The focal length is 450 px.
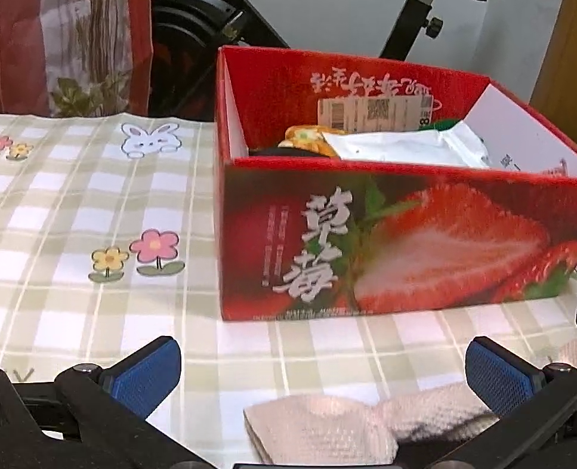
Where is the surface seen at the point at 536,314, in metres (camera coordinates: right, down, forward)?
(0.215, 0.071, 0.343)

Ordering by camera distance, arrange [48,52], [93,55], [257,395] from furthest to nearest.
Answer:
1. [93,55]
2. [48,52]
3. [257,395]

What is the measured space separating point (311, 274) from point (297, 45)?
3.938 ft

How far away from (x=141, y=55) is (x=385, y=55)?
23.53 inches

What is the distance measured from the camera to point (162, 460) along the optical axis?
6.4 cm

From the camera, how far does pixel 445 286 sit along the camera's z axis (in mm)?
320

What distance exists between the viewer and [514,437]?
0.215 ft

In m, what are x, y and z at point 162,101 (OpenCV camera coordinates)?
(-0.358, -0.369, 1.179)

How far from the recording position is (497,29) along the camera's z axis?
3.536 feet

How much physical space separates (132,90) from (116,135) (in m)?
0.539

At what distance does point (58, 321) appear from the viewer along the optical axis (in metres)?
0.288

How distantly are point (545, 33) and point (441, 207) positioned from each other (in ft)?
2.757

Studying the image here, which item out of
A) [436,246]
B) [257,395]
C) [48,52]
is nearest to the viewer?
[257,395]

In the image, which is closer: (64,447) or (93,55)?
(64,447)

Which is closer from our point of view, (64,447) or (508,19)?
(64,447)

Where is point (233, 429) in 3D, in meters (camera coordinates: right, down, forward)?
(-0.034, 0.115, 0.245)

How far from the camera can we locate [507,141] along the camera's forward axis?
41.3cm

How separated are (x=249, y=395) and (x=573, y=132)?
81.7cm

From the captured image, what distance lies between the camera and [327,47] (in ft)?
4.309

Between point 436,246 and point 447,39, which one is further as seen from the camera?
point 447,39

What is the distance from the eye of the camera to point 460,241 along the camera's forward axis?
291 mm

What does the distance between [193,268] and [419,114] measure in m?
0.299

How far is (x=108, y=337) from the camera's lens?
284 millimetres
